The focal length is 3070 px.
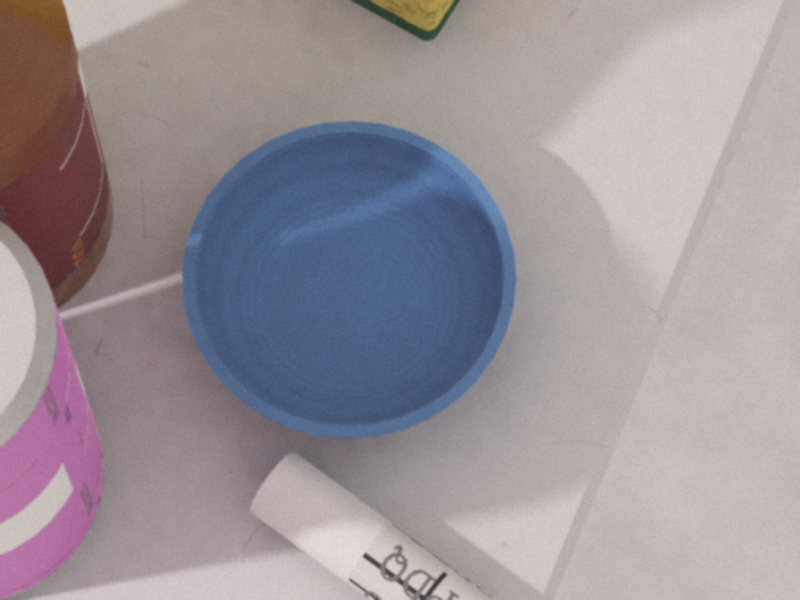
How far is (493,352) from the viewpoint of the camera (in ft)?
2.481

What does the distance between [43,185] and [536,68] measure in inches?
6.12

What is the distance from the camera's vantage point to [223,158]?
0.797 m

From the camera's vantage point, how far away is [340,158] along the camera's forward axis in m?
0.782

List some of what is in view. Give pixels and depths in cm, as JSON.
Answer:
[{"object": "bowl", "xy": [349, 279], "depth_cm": 78.3}]

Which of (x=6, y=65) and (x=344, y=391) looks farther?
(x=344, y=391)

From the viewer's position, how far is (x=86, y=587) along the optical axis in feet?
2.499

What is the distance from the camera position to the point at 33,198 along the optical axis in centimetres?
71.2

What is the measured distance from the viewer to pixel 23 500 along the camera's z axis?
0.693 m

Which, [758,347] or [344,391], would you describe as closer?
[344,391]

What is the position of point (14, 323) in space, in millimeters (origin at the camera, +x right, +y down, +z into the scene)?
(-82, 5, 655)

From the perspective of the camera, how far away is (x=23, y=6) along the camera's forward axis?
26.66 inches

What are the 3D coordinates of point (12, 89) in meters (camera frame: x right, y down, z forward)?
(-0.085, -0.046, 0.675)

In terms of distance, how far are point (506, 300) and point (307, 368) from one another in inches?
2.15

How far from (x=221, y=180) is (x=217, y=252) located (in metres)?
0.019

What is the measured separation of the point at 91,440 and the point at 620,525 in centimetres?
100.3

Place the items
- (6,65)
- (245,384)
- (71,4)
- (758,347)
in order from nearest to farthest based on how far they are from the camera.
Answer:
(6,65) → (245,384) → (71,4) → (758,347)

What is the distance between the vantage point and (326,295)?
781 millimetres
